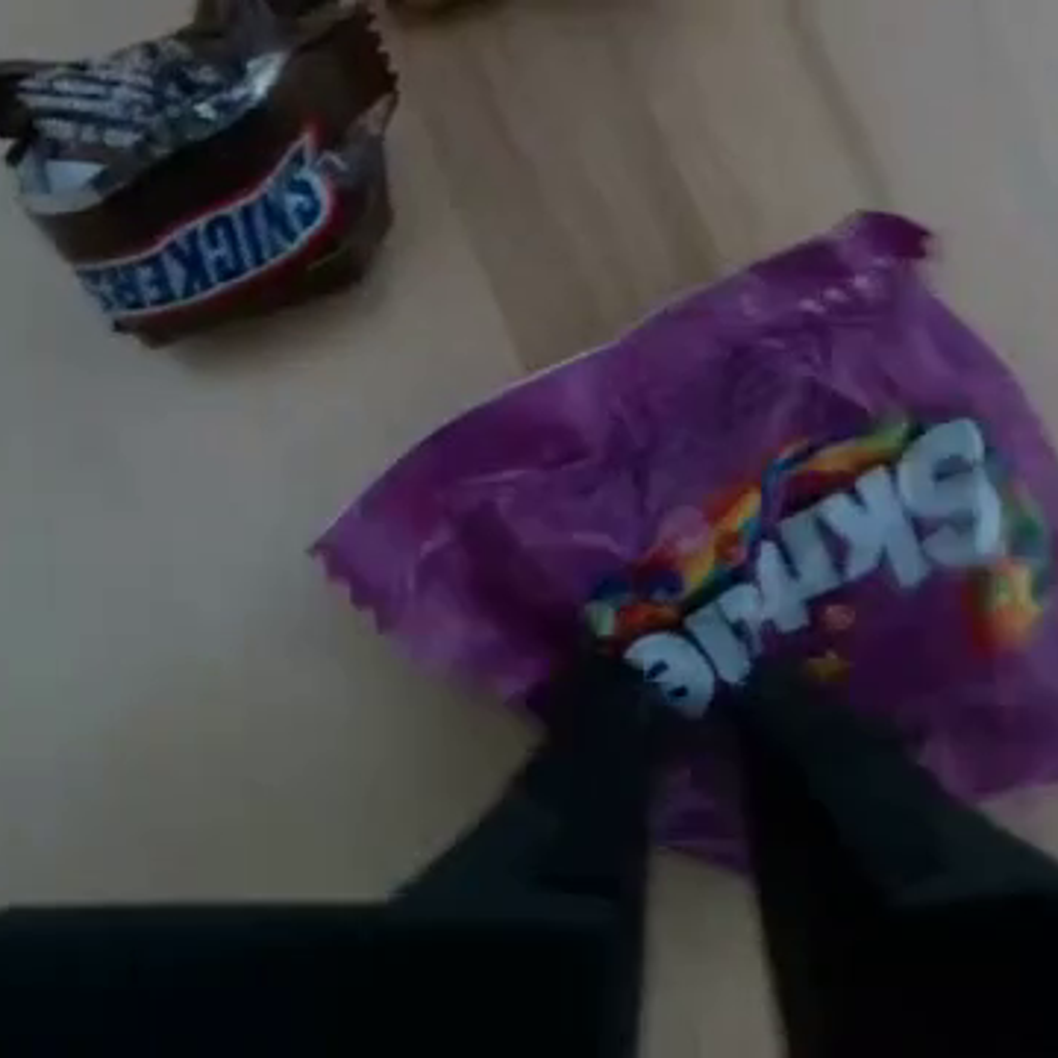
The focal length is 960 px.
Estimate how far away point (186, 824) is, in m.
0.108
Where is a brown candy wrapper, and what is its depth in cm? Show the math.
Position in the image: (198, 142)
Opposite edges: (32, 215), (388, 113)
Size in pixels = √((388 - 32)² + (215 - 113)²) = 370 px
Physical size ≈ 3.5 cm
Distance from the camera = focal length · physical size / size in pixels = 960 · 3.5 / 370 = 9.1 cm
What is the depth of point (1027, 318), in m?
0.118
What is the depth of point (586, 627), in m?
0.097
